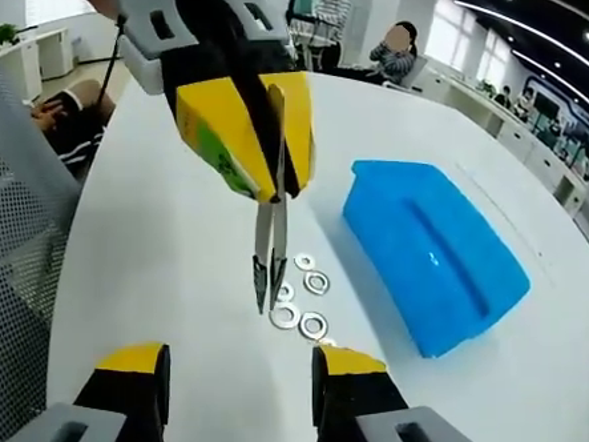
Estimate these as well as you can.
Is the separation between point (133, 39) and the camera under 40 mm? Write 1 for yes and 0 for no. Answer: 0
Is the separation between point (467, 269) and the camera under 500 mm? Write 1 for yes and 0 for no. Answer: 1
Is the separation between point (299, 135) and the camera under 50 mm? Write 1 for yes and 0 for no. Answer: 0
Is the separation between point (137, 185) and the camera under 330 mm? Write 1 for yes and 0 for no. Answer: 1
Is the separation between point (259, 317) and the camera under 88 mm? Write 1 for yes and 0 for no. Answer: 0
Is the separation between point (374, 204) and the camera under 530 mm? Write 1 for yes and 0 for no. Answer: 1
